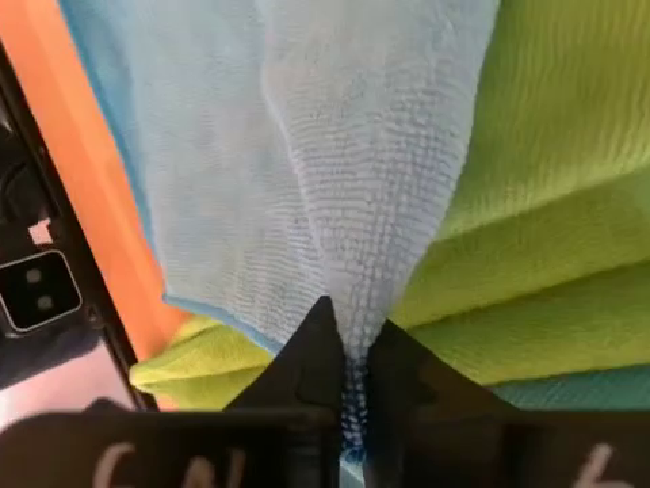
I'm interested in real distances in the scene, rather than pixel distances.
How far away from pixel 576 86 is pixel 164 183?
0.168 meters

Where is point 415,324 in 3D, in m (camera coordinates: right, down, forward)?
(0.030, 0.028, 0.152)

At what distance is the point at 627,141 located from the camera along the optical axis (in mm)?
98

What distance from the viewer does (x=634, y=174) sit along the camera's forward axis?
4.01 inches

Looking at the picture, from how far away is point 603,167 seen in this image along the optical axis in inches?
4.06

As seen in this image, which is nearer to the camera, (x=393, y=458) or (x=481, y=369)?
(x=393, y=458)

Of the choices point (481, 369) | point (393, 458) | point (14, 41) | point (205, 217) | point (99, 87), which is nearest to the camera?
point (393, 458)

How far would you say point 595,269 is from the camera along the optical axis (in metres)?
0.116

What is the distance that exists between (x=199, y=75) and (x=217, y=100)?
0.048 feet

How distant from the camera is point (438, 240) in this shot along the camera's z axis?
0.138m

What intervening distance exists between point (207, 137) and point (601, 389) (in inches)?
6.35

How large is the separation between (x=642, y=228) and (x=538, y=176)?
26 millimetres

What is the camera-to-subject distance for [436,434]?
54 mm

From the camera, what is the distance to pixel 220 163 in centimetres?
18.0

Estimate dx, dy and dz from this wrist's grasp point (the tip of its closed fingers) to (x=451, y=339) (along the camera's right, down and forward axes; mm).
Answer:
(35, 12, 33)

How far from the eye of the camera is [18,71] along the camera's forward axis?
272 millimetres

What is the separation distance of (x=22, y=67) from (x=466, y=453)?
0.332 metres

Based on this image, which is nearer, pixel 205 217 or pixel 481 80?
pixel 481 80

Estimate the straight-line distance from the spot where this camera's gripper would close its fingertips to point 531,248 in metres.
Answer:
0.056

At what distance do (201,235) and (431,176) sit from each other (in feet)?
0.385

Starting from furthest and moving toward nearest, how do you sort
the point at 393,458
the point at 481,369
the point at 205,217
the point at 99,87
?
the point at 99,87 > the point at 205,217 > the point at 481,369 > the point at 393,458

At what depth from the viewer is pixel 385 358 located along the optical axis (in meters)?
0.075

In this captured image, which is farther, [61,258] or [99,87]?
[61,258]

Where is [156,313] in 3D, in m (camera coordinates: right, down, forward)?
(-0.105, 0.043, 0.269)

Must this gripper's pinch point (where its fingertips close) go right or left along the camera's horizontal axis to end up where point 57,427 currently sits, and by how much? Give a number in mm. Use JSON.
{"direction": "left", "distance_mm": 26}

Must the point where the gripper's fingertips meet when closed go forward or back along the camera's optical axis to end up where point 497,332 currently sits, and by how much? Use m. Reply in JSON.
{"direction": "forward", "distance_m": 0.023}

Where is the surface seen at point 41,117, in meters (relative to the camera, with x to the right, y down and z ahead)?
(-0.184, -0.082, 0.274)
